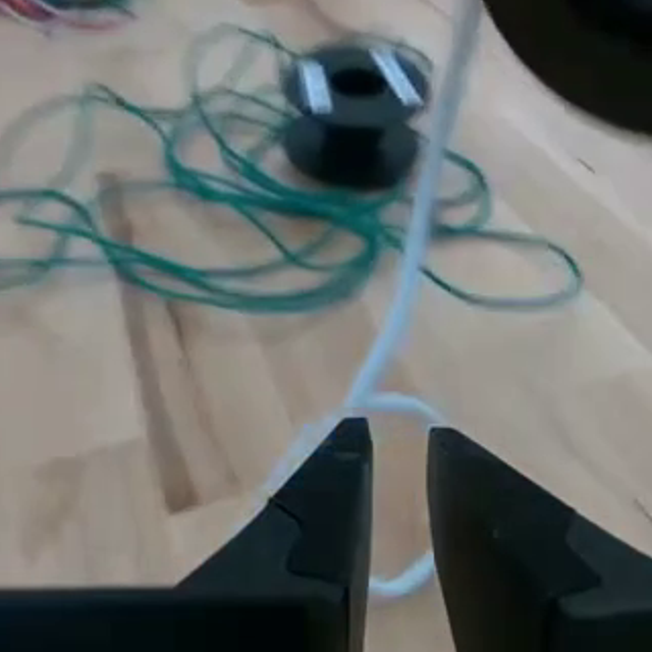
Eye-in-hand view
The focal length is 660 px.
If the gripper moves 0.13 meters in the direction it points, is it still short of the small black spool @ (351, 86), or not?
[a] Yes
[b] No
a
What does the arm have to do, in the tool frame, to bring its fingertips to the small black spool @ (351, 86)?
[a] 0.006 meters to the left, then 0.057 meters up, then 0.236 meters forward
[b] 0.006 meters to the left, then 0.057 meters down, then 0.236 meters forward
a
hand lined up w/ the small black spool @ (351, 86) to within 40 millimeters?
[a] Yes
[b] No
b
